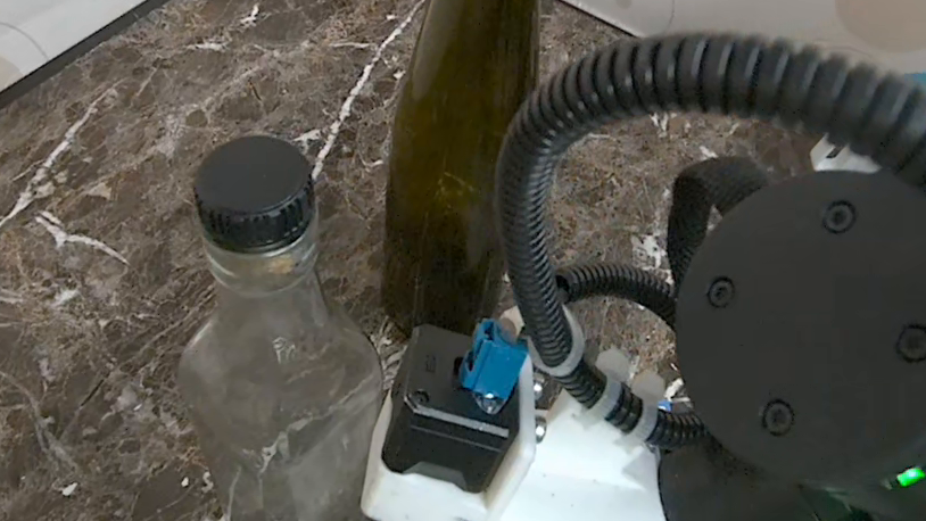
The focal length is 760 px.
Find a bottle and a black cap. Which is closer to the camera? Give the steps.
Bottle: at (280, 367), depth ≈ 22.9 cm
Black cap: at (257, 179), depth ≈ 18.8 cm
Depths: 18.8 < 22.9
Closer: black cap
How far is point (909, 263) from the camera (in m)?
0.139
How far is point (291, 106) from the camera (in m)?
0.586
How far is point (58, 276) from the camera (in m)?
0.469
